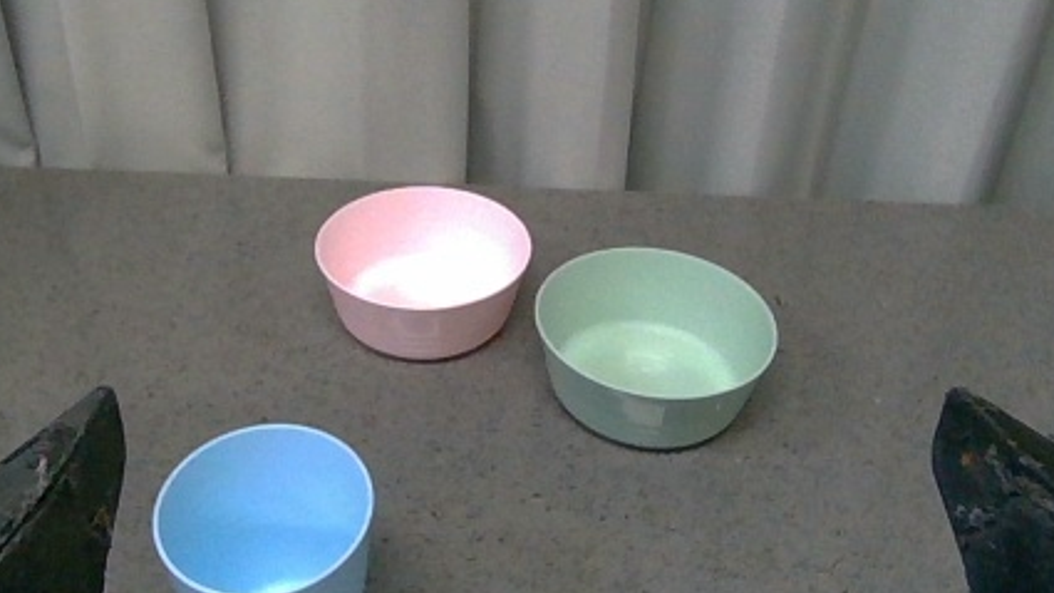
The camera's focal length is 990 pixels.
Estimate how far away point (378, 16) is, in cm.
63.6
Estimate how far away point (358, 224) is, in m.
0.586
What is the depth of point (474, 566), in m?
0.420
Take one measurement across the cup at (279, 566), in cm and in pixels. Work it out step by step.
Actual size ≈ 6.9 cm
Opposite edges: (167, 566), (365, 566)
Size in pixels = 365 - 167 = 198 px
